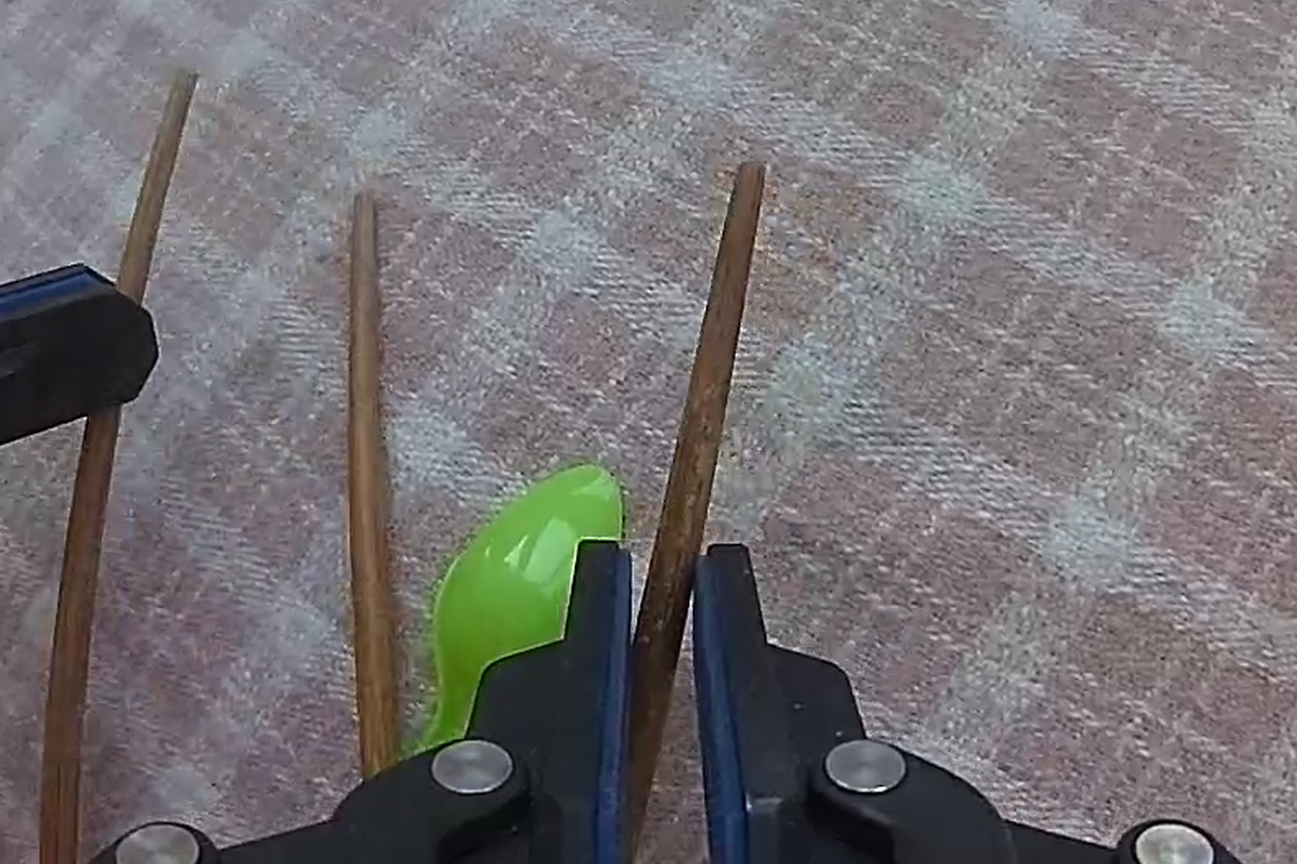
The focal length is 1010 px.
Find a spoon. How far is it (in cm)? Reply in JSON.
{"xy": [521, 557], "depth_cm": 14.3}
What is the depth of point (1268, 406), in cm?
13.3
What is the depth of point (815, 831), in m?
0.07
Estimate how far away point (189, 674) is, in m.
0.16
